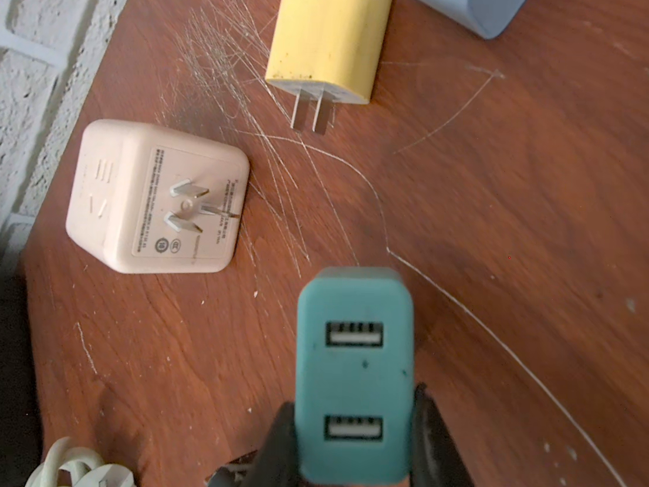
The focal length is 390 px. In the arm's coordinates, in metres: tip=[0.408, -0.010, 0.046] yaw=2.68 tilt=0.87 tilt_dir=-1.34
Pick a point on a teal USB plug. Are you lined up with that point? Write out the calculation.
Teal USB plug: pixel (352, 342)
Going straight down, the gripper lands at: (365, 426)
Offset right in the picture ≈ 0.009 m (measured in the arm's xy plane; from this camera angle, the point appears left of the landing spot)
Offset up in the picture ≈ 0.021 m
Picture right, in the arm's axes = (cos(yaw), sin(yaw)) = (cos(2.68), sin(2.68)) = (-0.895, 0.445)
Picture up, in the arm's axes = (-sin(yaw), cos(yaw)) = (-0.445, -0.895)
Move = offset right × picture right + offset up × picture up = 0.009 × (-0.895, 0.445) + 0.021 × (-0.445, -0.895) = (-0.017, -0.015) m
Goal = tip + move = (0.408, -0.010) + (-0.017, -0.015) = (0.391, -0.025) m
Length of the move = √((-0.017)² + (-0.015)²) = 0.023 m
Lined up (within 0.02 m)? 0.023 ≥ 0.02, so no
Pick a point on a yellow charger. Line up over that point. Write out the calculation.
Yellow charger: pixel (328, 30)
Going straight down, the gripper lands at: (365, 426)
Offset right in the picture ≈ -0.024 m
Offset up in the picture ≈ 0.111 m
Picture right, in the arm's axes = (cos(yaw), sin(yaw)) = (cos(2.68), sin(2.68)) = (-0.895, 0.445)
Picture up, in the arm's axes = (-sin(yaw), cos(yaw)) = (-0.445, -0.895)
Move = offset right × picture right + offset up × picture up = -0.024 × (-0.895, 0.445) + 0.111 × (-0.445, -0.895) = (-0.028, -0.110) m
Goal = tip + move = (0.408, -0.010) + (-0.028, -0.110) = (0.380, -0.120) m
Length of the move = √((-0.028)² + (-0.110)²) = 0.114 m
Lined up before the move (within 0.02 m)? 0.114 ≥ 0.02, so no
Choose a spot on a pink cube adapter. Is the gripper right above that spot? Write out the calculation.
Pink cube adapter: pixel (157, 199)
Going straight down, the gripper lands at: (365, 426)
Offset right in the picture ≈ -0.098 m
Offset up in the picture ≈ 0.061 m
Picture right, in the arm's axes = (cos(yaw), sin(yaw)) = (cos(2.68), sin(2.68)) = (-0.895, 0.445)
Picture up, in the arm's axes = (-sin(yaw), cos(yaw)) = (-0.445, -0.895)
Move = offset right × picture right + offset up × picture up = -0.098 × (-0.895, 0.445) + 0.061 × (-0.445, -0.895) = (0.061, -0.098) m
Goal = tip + move = (0.408, -0.010) + (0.061, -0.098) = (0.469, -0.108) m
Length of the move = √(0.061² + (-0.098)²) = 0.115 m
Lined up (within 0.02 m)? 0.115 ≥ 0.02, so no
